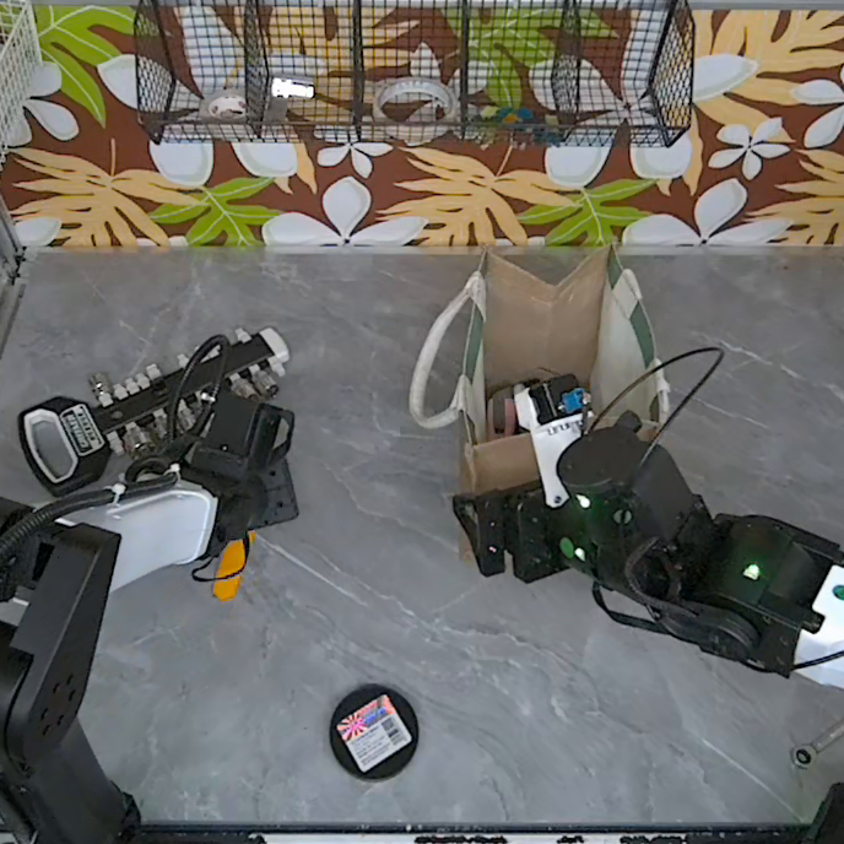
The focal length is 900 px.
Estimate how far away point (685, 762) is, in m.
0.823
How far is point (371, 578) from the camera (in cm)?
93.8
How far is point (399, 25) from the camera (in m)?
0.968
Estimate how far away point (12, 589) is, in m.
0.531
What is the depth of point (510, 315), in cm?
92.5
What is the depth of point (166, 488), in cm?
66.5
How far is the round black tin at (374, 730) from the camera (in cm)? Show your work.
Edges: (329, 730), (418, 730)
Physical span ≈ 8.2 cm
Span in the image = 418 − 329 = 89 px
Distance = focal length × physical span ÷ span in the image = 900 × 8.2 ÷ 89 = 82.9 cm
